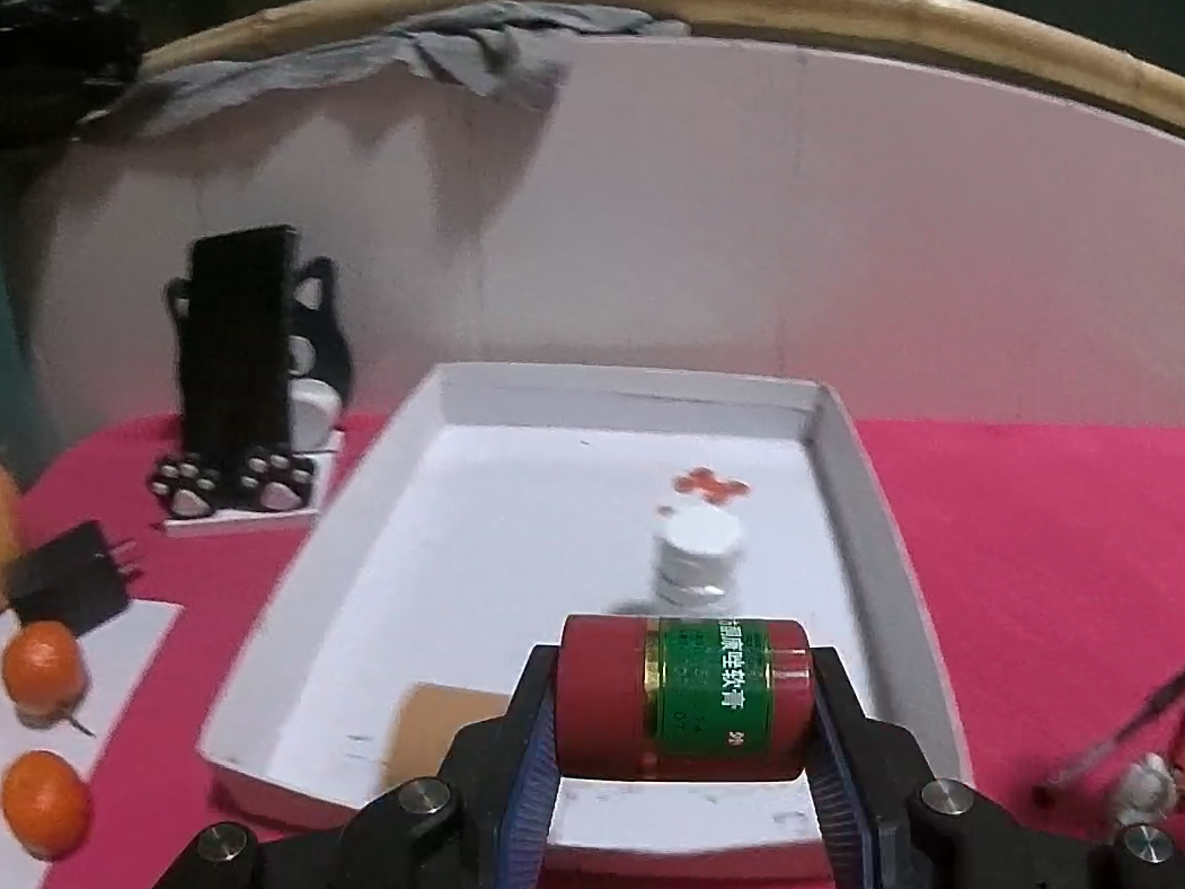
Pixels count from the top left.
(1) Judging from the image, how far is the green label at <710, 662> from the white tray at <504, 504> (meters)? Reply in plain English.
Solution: Best guess: 0.285 metres.
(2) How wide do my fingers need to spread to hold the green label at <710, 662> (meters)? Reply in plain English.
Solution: Roughly 0.017 metres.
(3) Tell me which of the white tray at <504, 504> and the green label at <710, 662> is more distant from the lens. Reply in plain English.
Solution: Farther: the white tray
